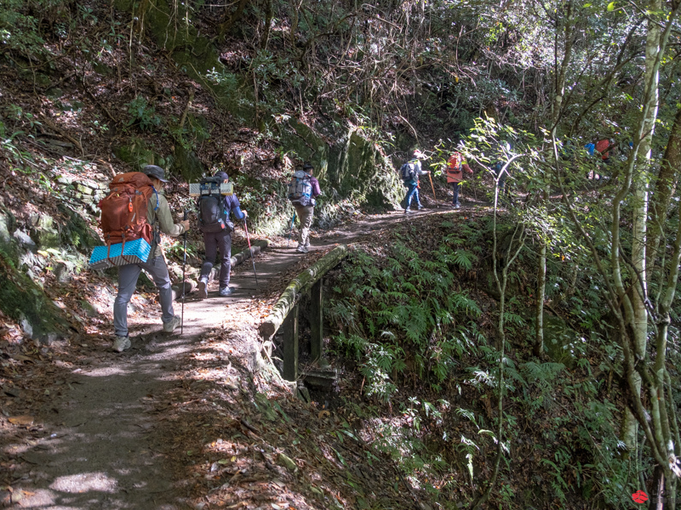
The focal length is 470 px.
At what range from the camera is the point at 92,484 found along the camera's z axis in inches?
140

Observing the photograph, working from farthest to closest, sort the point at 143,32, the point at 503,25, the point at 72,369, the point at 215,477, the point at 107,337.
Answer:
the point at 503,25, the point at 143,32, the point at 107,337, the point at 72,369, the point at 215,477

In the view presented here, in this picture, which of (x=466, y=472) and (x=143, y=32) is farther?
(x=143, y=32)

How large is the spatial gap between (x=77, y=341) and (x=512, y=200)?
9.98 metres

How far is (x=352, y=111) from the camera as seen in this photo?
17.9 meters

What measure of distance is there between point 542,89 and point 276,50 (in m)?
9.83

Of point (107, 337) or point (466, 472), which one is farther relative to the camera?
point (466, 472)

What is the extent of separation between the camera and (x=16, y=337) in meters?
5.24

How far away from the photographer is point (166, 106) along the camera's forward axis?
12.8 meters

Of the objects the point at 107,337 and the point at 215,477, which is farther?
the point at 107,337

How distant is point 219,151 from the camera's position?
13.2 m

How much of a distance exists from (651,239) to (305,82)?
12.2 meters

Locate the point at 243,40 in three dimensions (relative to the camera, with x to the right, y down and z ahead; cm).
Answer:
(-339, -746, 1616)

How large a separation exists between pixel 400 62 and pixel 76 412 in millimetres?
15476

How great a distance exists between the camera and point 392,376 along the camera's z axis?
31.5 feet

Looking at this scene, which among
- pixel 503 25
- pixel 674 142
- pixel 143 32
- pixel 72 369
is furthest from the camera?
pixel 503 25

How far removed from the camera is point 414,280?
454 inches

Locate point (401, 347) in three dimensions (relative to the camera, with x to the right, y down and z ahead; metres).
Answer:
(1.29, 1.97, 10.01)

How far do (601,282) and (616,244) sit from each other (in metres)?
10.0

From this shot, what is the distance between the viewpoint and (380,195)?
61.2ft

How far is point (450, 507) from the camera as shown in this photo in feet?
25.3

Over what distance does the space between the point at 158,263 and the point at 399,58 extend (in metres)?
14.2

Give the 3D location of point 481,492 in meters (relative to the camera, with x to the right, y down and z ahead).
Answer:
(2.58, 4.37, 8.67)
